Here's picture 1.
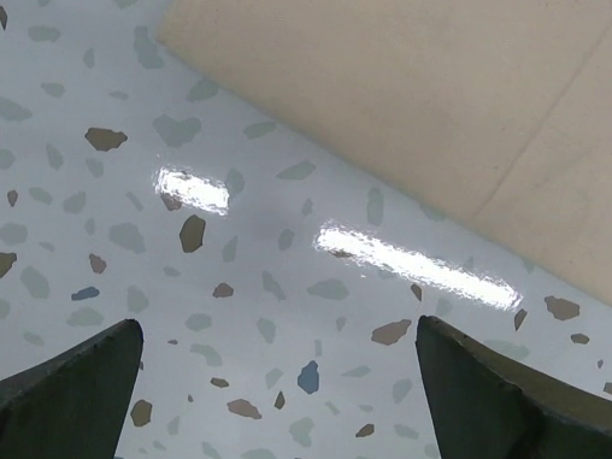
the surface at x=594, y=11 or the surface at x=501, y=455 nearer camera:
the surface at x=501, y=455
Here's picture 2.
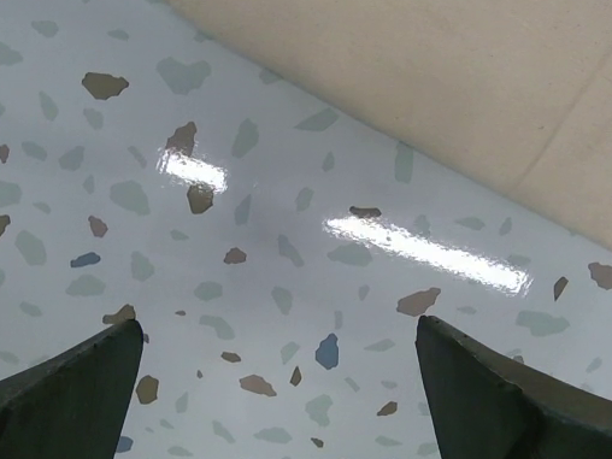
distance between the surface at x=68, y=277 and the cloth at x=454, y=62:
20 cm
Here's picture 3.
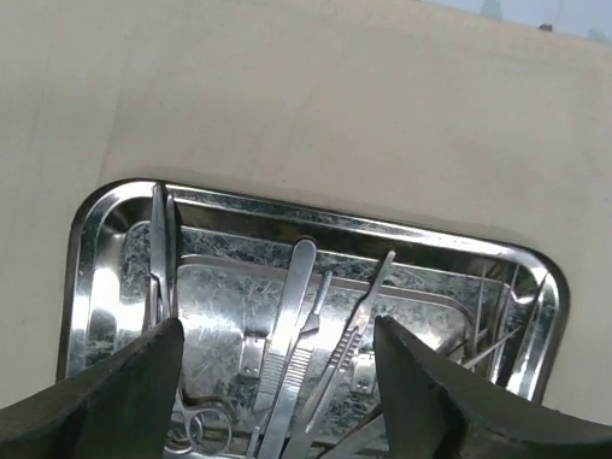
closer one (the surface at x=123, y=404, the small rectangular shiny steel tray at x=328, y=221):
the surface at x=123, y=404
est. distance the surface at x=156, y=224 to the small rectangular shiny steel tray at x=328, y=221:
8 cm
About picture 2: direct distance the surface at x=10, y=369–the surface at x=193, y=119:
18 cm
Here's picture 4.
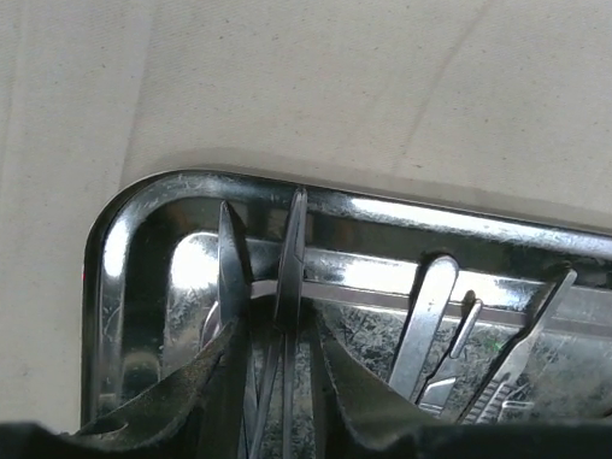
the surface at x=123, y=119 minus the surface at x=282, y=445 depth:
-4 cm
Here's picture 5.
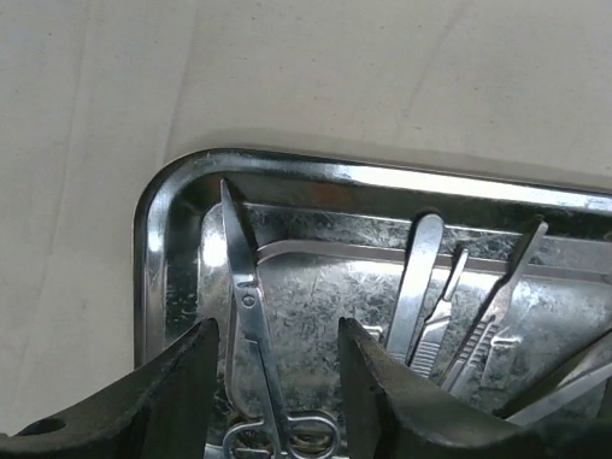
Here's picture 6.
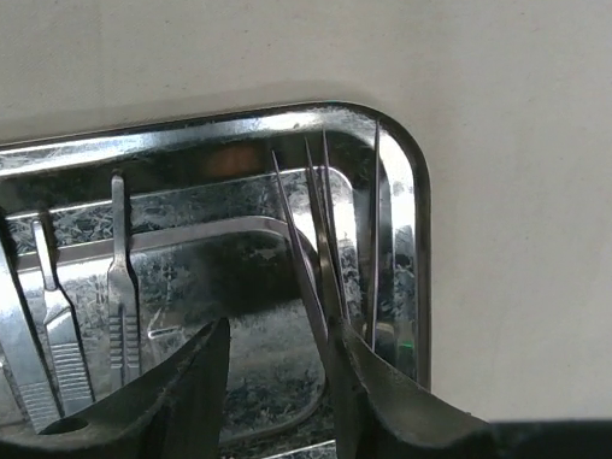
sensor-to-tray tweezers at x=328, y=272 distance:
16 cm
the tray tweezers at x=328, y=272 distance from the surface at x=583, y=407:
15 cm
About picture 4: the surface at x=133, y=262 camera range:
15 cm
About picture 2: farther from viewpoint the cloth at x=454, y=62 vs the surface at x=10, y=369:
the surface at x=10, y=369
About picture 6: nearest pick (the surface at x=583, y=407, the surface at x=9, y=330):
the surface at x=9, y=330
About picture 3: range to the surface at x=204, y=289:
23 cm
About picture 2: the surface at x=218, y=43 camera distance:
19 cm
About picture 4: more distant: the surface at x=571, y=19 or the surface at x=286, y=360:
the surface at x=286, y=360
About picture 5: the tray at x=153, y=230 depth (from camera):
18 cm
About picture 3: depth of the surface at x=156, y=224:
23 cm
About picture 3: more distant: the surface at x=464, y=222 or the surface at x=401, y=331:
the surface at x=464, y=222
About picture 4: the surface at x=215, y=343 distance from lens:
12 cm
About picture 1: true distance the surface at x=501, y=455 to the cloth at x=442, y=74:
16 cm
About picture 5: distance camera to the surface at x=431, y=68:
16 cm
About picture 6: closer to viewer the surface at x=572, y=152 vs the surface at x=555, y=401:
the surface at x=572, y=152
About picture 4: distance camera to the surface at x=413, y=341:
16 cm
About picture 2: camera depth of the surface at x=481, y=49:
19 cm
